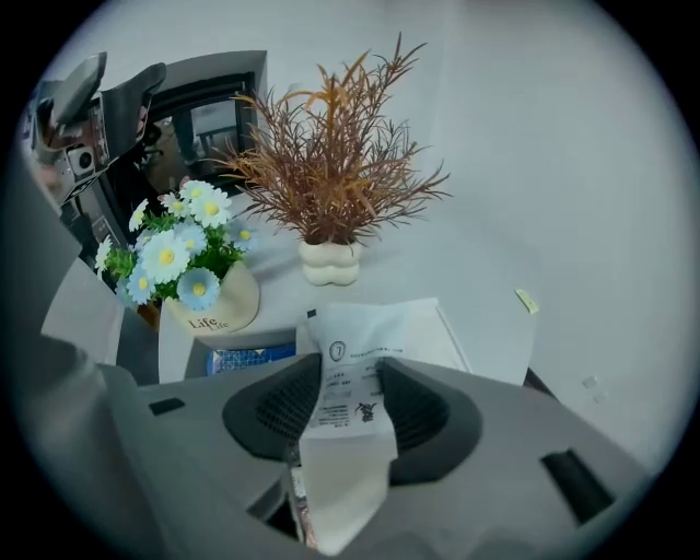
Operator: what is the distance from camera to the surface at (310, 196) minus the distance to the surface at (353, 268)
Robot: -4.1 in.
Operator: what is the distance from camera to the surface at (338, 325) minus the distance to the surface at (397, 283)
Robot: -6.3 in.
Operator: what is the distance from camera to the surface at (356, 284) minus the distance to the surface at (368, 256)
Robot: -2.3 in.
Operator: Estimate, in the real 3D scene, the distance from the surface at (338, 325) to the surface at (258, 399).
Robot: 3.0 in.
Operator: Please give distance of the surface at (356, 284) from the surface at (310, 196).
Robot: 6.5 in.
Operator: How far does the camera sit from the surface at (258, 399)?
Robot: 2.1 in.
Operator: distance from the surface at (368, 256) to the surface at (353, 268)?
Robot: 3.7 in.
